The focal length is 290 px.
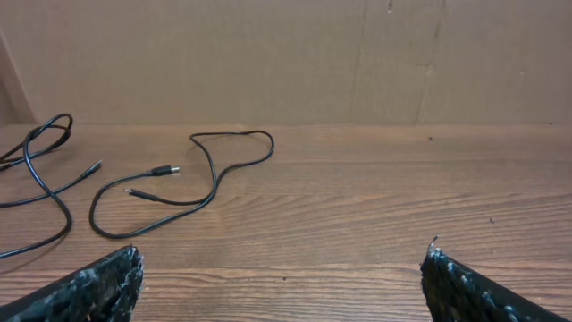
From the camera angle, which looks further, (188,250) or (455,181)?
(455,181)

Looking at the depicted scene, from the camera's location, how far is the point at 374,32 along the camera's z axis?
0.544 m

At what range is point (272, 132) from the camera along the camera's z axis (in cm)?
58.1

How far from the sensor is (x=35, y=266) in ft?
0.973

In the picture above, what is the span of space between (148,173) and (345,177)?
0.301 metres

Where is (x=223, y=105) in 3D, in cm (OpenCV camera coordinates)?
(-13.0, -11.5, 60.1)

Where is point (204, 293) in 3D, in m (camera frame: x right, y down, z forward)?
(-0.078, 0.125, 0.273)

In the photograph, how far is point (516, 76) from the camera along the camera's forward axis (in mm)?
590

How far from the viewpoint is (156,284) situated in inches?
11.02

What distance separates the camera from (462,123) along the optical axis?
632 millimetres

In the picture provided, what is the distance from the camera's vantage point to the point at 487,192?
0.414 meters

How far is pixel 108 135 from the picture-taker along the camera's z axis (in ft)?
1.854

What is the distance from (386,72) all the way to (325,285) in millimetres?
452

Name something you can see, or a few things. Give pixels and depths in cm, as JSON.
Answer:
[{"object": "cardboard wall", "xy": [295, 58], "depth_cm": 56.2}]

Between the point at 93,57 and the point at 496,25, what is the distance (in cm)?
76.9

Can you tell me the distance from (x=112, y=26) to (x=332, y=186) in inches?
19.21

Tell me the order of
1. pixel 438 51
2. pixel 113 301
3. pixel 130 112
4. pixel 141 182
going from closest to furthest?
pixel 113 301 < pixel 141 182 < pixel 438 51 < pixel 130 112

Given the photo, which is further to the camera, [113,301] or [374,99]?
[374,99]
